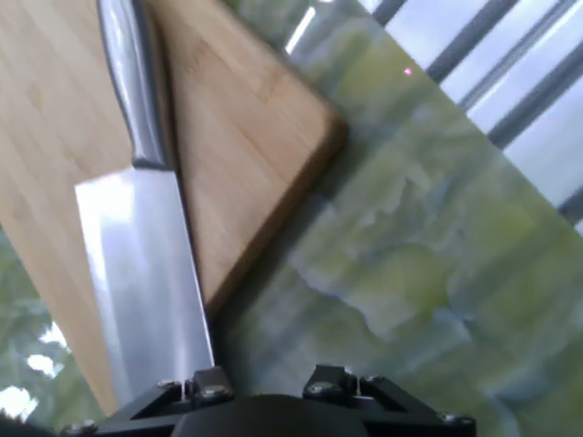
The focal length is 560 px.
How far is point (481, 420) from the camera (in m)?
0.231
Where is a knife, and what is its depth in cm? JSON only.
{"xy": [137, 242], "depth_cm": 31.9}
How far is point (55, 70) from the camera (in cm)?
38.8
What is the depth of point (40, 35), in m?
0.398
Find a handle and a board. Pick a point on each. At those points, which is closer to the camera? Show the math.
Handle: at (126, 24), depth ≈ 30.9 cm
Board: at (29, 106), depth ≈ 40.7 cm
Depths: 30.9 < 40.7
Closer: handle
